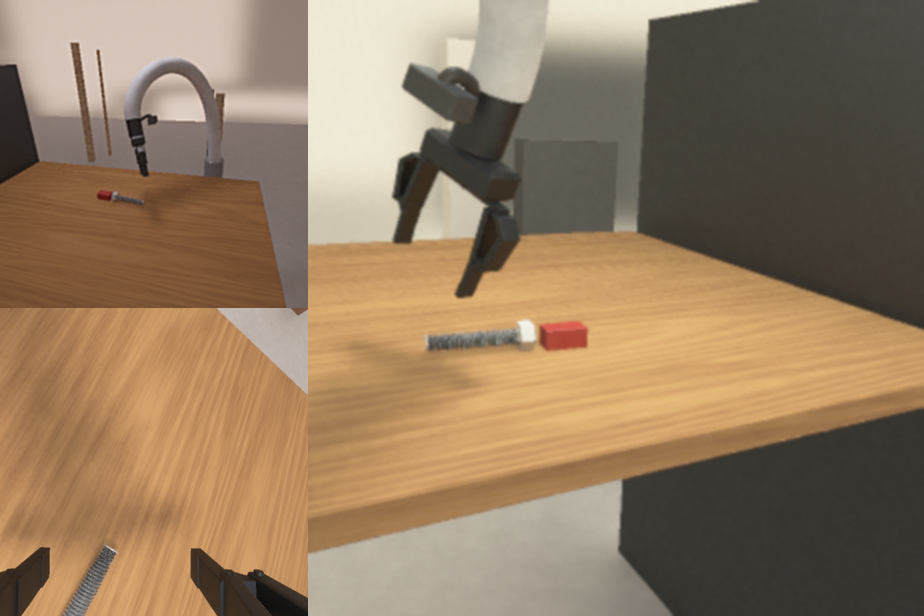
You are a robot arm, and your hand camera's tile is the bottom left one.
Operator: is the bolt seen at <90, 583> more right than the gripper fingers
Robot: No
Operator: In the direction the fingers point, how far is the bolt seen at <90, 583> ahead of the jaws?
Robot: 2.9 inches
